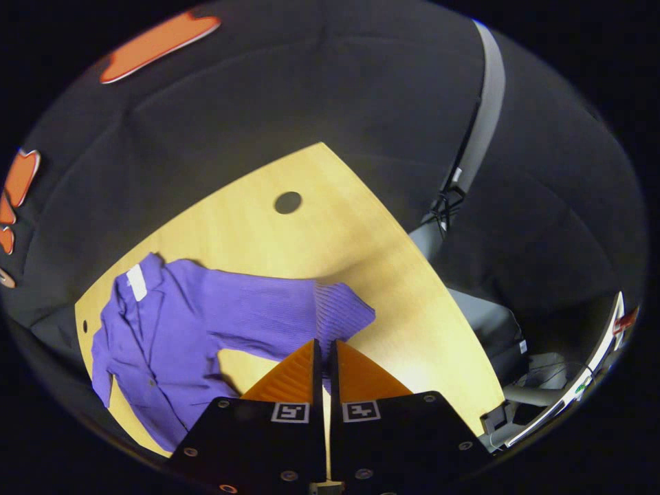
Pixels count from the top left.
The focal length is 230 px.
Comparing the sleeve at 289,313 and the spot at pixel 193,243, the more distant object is the spot at pixel 193,243.
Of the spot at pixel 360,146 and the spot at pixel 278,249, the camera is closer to the spot at pixel 278,249.
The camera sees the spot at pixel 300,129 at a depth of 38.9 centimetres.
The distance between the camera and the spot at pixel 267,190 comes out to 43.6 centimetres.
